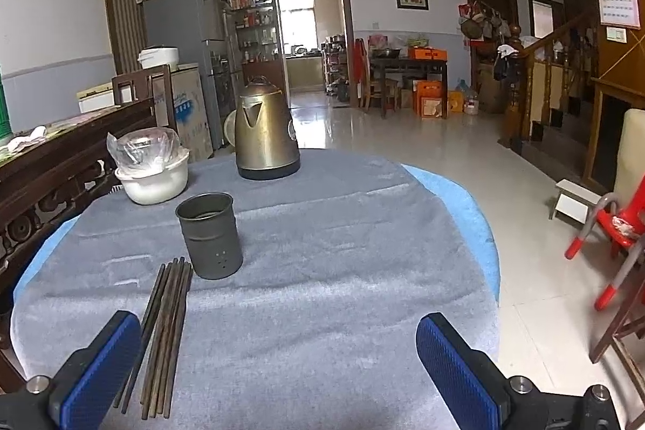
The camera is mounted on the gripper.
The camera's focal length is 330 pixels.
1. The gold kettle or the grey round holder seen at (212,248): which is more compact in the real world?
the grey round holder
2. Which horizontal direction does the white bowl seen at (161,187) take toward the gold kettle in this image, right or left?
right
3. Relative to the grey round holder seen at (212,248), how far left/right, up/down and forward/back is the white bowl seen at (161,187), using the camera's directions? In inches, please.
left 6.6 inches / up 4.2 inches / forward 10.4 inches
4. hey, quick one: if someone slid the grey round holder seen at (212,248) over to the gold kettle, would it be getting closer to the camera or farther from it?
farther
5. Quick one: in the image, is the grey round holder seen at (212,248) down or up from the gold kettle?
down
